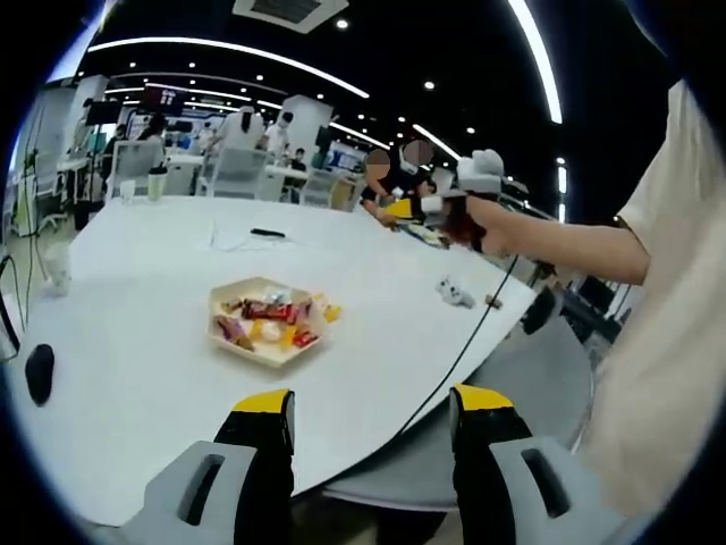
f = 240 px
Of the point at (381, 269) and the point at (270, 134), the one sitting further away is the point at (270, 134).
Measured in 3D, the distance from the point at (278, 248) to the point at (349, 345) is sixteen inches.
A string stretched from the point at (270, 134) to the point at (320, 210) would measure one hundred thirty inches.
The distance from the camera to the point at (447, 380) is sixteen inches.
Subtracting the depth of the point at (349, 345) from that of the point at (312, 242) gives fifteen inches.
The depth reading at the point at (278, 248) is twenty-seven inches.
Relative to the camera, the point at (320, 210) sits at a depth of fifty-one inches.
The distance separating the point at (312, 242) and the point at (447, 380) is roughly twenty-four inches.
